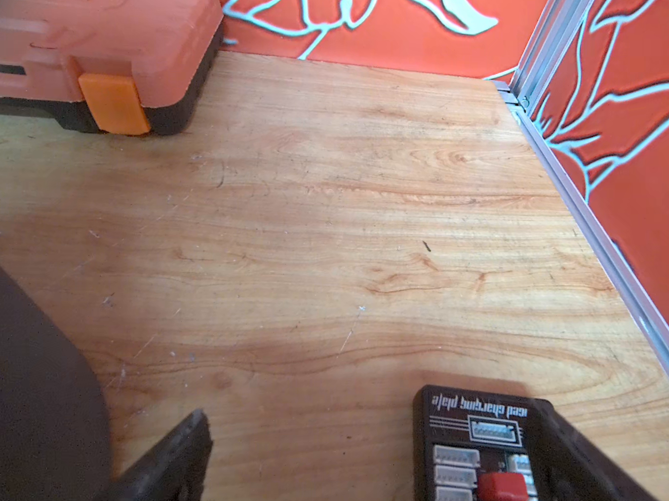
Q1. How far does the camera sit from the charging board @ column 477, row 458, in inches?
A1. 5.7 inches

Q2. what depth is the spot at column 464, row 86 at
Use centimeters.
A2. 39.2 centimeters

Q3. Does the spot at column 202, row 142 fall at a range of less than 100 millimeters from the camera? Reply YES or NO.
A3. NO

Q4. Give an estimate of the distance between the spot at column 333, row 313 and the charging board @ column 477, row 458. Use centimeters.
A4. 9.9 centimeters

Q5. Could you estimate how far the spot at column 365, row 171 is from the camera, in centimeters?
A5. 27.8 centimeters

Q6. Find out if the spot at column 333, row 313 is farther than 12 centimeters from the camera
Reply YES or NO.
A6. YES

